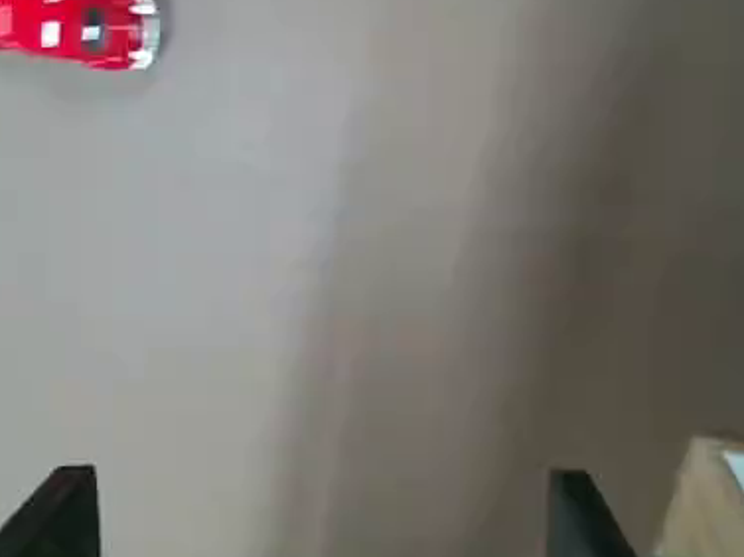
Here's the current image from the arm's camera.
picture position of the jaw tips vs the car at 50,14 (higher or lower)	Lower
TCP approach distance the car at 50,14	9.9 in
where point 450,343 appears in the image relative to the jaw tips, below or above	Above
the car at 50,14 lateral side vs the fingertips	Left
